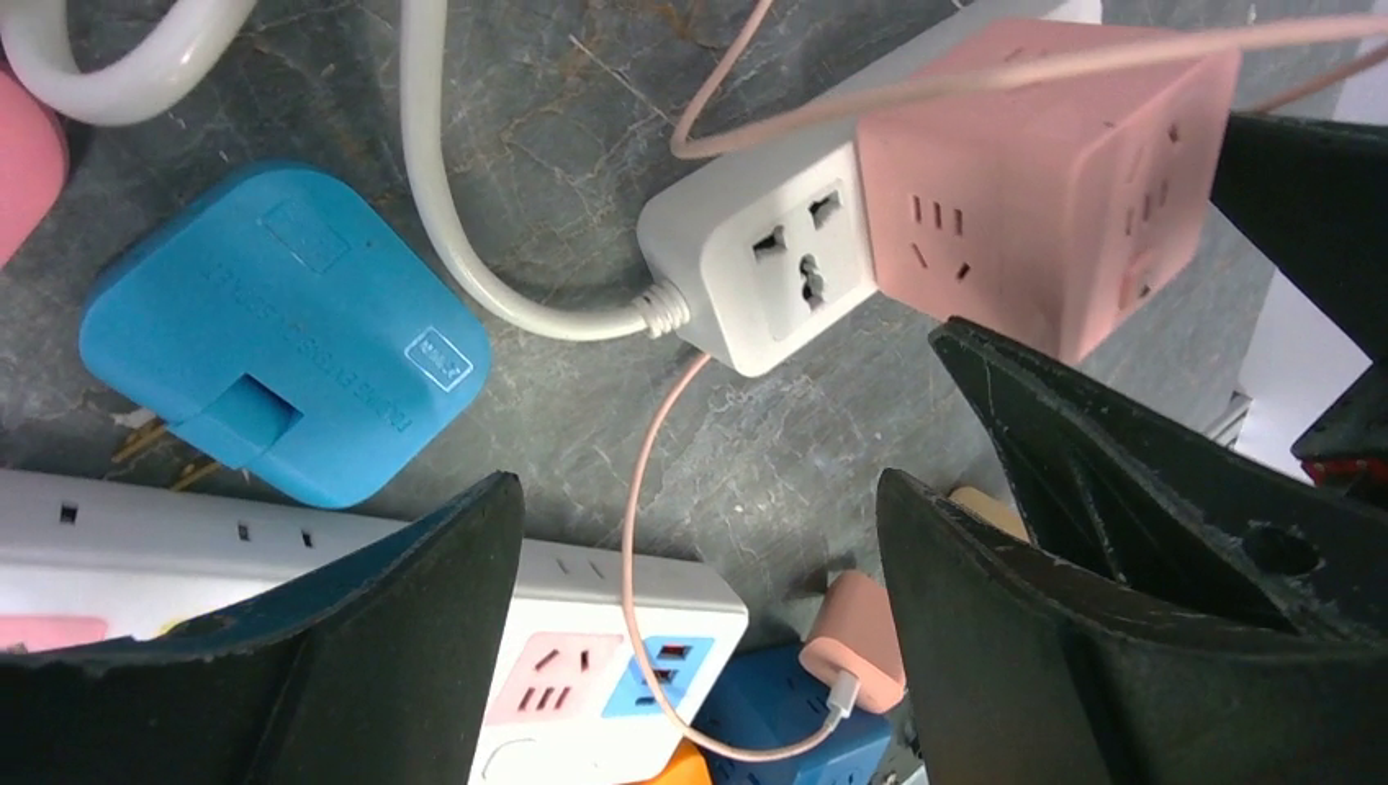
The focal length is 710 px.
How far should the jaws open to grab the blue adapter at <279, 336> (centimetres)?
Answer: About 7 cm.
